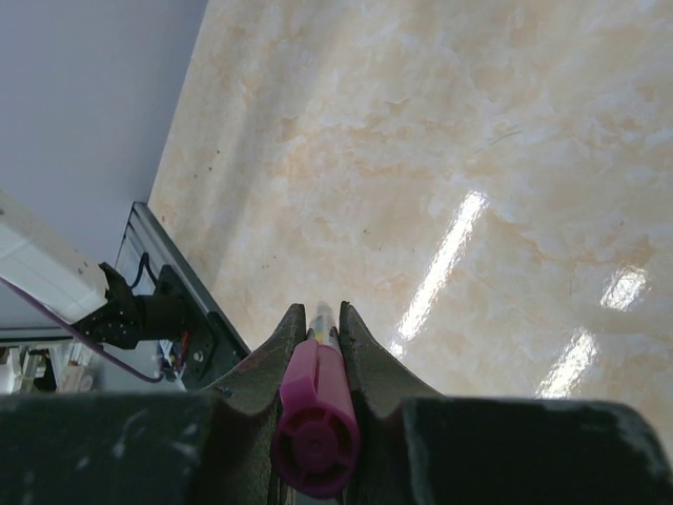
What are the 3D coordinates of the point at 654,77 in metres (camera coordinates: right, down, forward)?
(0.178, -0.100, 0.228)

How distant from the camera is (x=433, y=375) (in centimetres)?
30.9

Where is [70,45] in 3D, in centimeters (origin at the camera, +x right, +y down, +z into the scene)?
(-39.6, -31.4, 60.7)

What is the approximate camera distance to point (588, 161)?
248 mm

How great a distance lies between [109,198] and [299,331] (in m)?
0.761

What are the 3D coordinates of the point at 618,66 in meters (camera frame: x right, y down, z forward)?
(0.167, -0.112, 0.240)

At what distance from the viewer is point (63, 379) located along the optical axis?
0.851 meters

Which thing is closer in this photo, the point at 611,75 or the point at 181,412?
the point at 181,412

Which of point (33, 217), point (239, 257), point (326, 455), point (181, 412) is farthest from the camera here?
point (239, 257)

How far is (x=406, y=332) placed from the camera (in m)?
0.330

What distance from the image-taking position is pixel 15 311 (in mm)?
738

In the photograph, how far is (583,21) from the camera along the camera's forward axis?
0.256 meters

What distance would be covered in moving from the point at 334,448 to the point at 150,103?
77.5 centimetres

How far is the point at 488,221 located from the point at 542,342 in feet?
0.288

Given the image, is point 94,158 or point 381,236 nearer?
point 381,236

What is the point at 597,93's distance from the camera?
247 millimetres

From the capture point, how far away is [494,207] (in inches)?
11.30

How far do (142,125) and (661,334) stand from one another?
0.770m

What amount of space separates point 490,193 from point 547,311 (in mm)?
89

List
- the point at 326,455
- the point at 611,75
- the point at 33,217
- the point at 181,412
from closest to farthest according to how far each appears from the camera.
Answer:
the point at 181,412, the point at 326,455, the point at 611,75, the point at 33,217

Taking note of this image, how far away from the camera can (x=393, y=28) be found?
366mm

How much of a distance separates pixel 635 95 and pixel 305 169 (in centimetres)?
28.7

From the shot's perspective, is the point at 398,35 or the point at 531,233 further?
the point at 398,35
